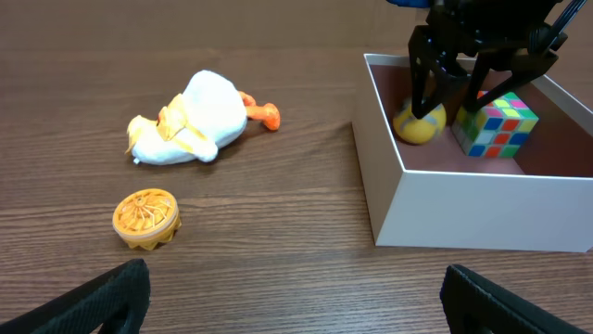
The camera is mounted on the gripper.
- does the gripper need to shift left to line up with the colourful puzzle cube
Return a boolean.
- False
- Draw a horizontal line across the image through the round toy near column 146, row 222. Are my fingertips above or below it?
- Below
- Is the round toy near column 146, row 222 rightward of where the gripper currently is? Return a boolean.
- False
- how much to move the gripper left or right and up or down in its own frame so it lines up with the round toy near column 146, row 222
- 12.3 centimetres left, then 7.5 centimetres down
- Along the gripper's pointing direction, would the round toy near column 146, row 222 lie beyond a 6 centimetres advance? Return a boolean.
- True
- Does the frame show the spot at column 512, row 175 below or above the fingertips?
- Above
